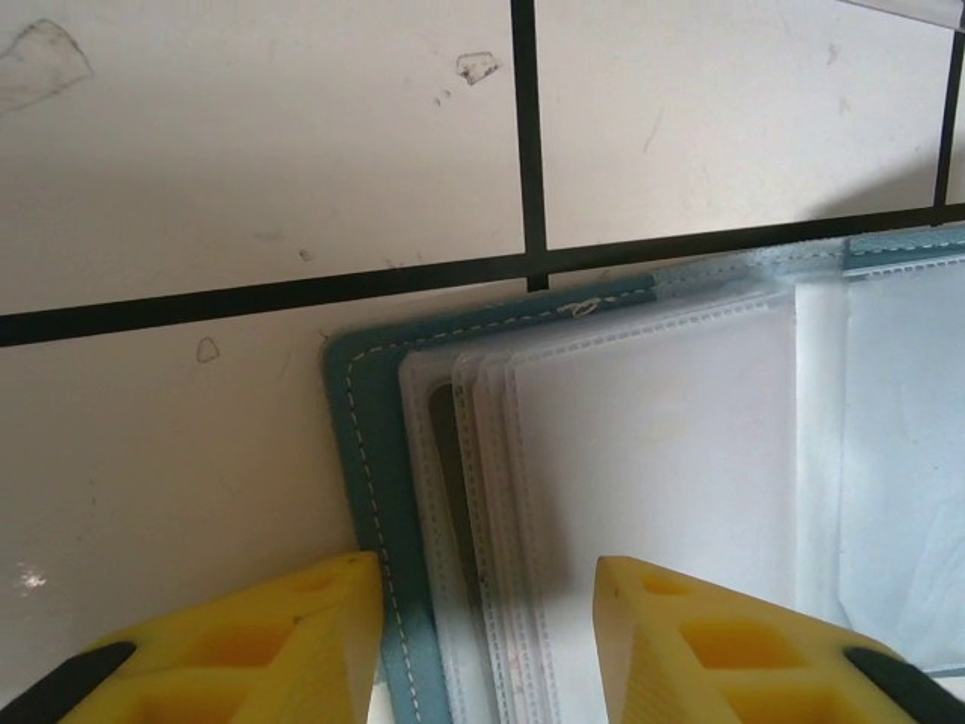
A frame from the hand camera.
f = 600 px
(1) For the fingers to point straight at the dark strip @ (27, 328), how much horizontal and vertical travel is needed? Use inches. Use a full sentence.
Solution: The end effector points straight at the dark strip @ (27, 328) after shifting 2.3 in left and 1.7 in up.
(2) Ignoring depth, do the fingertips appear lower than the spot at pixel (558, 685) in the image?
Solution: No.
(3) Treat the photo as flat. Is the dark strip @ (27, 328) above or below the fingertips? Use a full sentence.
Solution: In the photo, the dark strip @ (27, 328) is above the fingertips.
